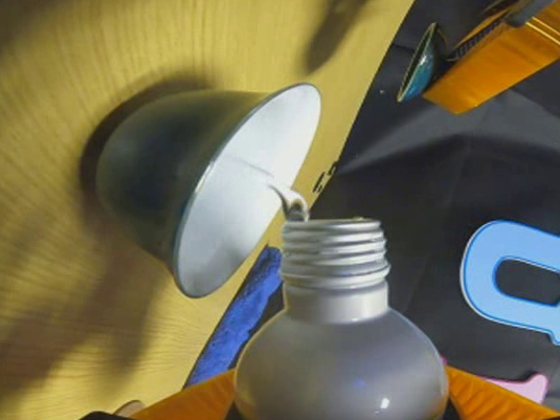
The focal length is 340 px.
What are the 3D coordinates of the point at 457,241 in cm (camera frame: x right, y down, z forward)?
(38.8, 6.7, 67.9)

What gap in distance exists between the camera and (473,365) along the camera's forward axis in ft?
1.897

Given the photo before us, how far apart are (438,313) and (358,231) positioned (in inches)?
26.95

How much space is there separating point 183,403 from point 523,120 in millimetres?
947

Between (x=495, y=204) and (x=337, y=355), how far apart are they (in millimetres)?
760

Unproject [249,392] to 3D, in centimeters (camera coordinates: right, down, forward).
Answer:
(-1.1, 5.8, 8.6)

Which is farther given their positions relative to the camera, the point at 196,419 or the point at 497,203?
the point at 497,203

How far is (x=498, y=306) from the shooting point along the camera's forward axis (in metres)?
0.601

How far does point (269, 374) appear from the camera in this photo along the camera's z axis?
3.29 inches

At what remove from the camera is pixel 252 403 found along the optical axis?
0.084 meters

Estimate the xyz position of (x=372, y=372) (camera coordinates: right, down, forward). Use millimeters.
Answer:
(23, 46, 76)

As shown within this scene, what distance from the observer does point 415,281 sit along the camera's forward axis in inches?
27.05

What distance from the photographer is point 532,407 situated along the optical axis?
0.224 ft

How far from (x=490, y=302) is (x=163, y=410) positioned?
0.729 meters

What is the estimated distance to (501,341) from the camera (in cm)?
57.1

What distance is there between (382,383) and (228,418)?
0.167 ft

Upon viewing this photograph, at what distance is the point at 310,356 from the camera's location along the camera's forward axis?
8.1 centimetres

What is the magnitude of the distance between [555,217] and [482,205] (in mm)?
194

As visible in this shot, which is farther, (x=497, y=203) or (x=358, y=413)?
(x=497, y=203)

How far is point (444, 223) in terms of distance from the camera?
70.1cm

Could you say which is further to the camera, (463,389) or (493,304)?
(493,304)
